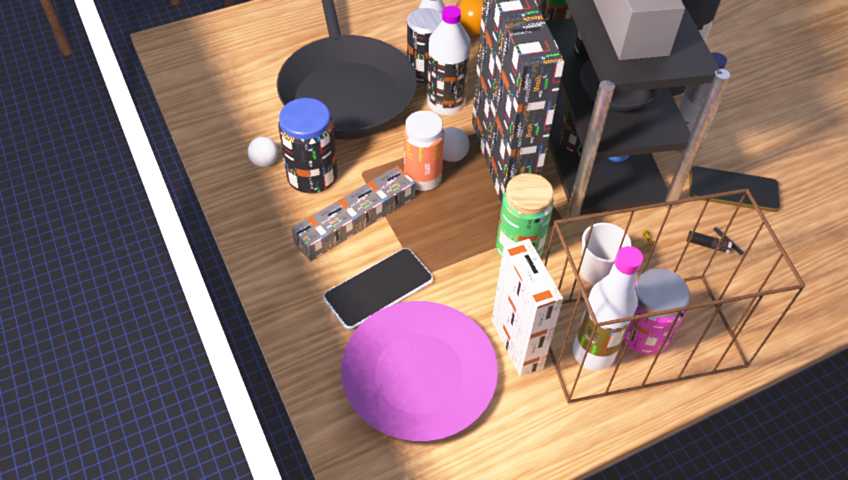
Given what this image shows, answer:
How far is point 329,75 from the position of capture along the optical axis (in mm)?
1488

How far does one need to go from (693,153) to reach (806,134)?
13.45 inches

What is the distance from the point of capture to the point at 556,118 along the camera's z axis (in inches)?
55.90

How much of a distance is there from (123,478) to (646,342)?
1.174 m

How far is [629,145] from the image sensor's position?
120.6 centimetres

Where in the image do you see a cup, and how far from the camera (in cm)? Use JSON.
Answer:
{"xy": [602, 248], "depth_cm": 124.1}

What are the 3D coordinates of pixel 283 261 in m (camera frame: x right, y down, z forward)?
(-0.212, 0.032, 1.248)

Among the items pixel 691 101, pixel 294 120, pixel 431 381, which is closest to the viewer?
pixel 431 381

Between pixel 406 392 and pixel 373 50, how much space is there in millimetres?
668

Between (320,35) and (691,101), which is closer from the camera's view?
(691,101)

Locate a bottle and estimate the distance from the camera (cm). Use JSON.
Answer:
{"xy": [606, 307], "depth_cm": 103.4}

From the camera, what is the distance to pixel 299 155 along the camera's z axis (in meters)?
1.250

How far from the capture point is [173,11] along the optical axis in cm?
265.8

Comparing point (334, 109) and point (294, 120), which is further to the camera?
point (334, 109)

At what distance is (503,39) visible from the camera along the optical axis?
3.789 feet

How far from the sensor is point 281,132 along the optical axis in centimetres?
124.1

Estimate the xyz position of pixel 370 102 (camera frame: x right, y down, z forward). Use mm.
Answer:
(-94, -241, 1449)

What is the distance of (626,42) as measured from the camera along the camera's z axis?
1096 mm

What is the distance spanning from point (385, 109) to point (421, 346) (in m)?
0.472
